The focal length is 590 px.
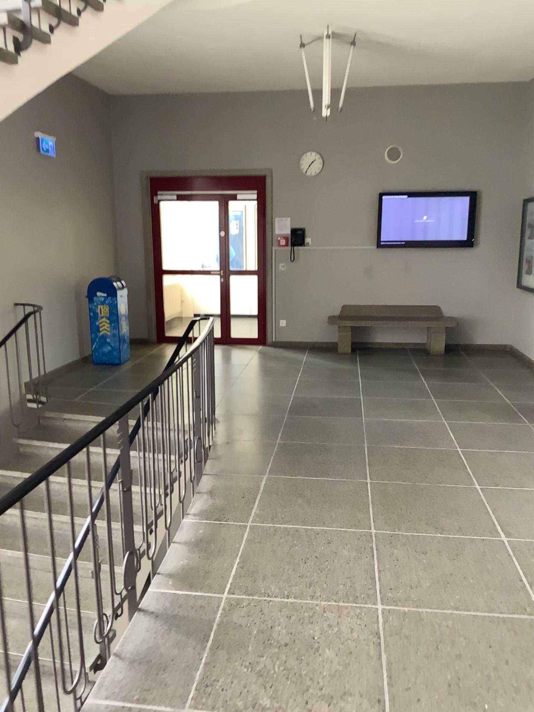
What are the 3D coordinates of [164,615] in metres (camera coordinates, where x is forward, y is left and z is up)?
(2.54, 0.43, -1.14)

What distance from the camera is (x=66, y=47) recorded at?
129 inches

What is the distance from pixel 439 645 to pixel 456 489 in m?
1.51

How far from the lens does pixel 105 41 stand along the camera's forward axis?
3.54 m

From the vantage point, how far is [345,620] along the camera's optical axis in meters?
2.49

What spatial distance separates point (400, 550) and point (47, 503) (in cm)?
173

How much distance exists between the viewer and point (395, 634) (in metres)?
2.40

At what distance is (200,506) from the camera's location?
3520 mm

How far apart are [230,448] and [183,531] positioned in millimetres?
1263

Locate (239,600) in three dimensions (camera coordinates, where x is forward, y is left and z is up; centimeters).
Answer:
(263, 12, -112)

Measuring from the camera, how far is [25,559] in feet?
8.84

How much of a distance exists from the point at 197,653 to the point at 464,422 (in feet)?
11.0

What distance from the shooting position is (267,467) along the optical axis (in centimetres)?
409

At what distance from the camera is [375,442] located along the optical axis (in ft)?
15.0

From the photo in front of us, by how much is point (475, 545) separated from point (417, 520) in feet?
1.18

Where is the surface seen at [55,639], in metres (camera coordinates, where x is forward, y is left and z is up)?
(2.30, 0.81, -1.13)

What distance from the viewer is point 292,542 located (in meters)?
3.11
